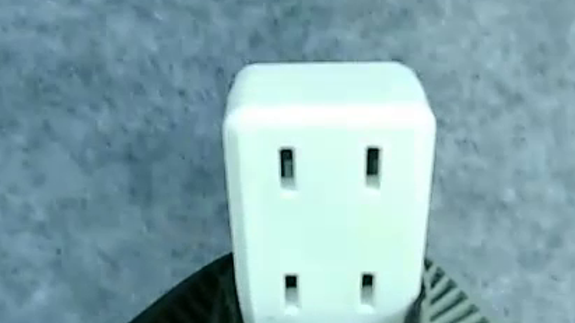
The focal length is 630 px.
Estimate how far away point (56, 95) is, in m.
0.123
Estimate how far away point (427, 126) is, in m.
0.090
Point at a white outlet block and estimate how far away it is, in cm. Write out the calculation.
Pixel: (328, 140)
Edge pixels: (231, 216), (427, 216)
Span in pixels = 427 - 231 = 196 px
True span ≈ 3.1 cm
Depth = focal length · true span / span in pixels = 630 · 3.1 / 196 = 10.0 cm
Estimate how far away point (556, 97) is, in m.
0.119
